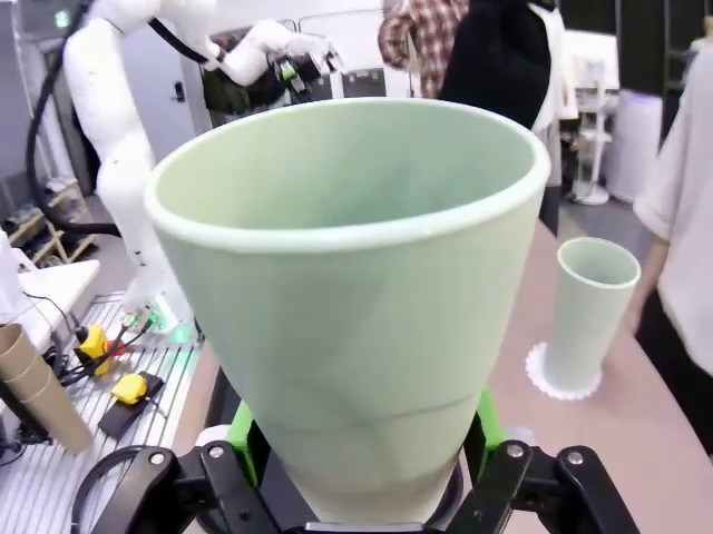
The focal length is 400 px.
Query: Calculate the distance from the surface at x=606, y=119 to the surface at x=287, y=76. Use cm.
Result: 274.0 centimetres
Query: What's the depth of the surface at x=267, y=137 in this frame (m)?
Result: 0.106 metres
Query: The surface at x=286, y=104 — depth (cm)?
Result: 365.4 centimetres
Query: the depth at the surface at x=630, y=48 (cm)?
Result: 194.3 centimetres
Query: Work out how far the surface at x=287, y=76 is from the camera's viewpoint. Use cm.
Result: 72.1 centimetres
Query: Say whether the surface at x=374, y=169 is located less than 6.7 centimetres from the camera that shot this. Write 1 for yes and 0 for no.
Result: 0
